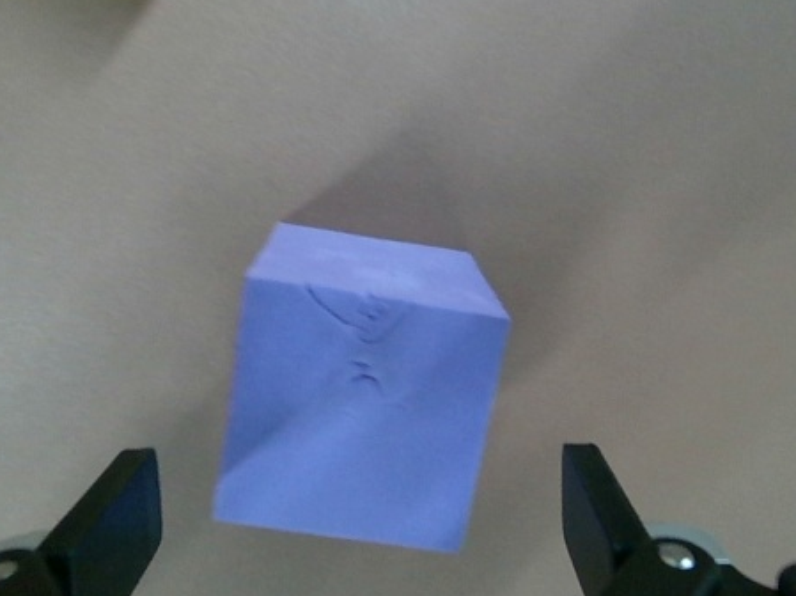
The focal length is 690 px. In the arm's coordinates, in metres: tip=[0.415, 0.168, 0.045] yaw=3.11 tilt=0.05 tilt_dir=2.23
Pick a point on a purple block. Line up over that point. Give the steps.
Purple block: at (369, 337)
Going straight down, the gripper lands at: (361, 458)
Error right in the picture ≈ 0.003 m
Error up in the picture ≈ 0.032 m
Picture right, in the arm's axes = (cos(yaw), sin(yaw)) = (cos(3.11), sin(3.11)) = (-1.000, 0.032)
Picture up, in the arm's axes = (-sin(yaw), cos(yaw)) = (-0.032, -1.000)
Move = error right × picture right + error up × picture up = 0.003 × (-1.000, 0.032) + 0.032 × (-0.032, -1.000) = (-0.004, -0.032) m
New position = tip + move = (0.415, 0.168) + (-0.004, -0.032) = (0.411, 0.136) m
Distance to move = √((-0.004)² + (-0.032)²) = 0.032 m
Lined up before the move (within 0.02 m)? 0.032 ≥ 0.02, so no
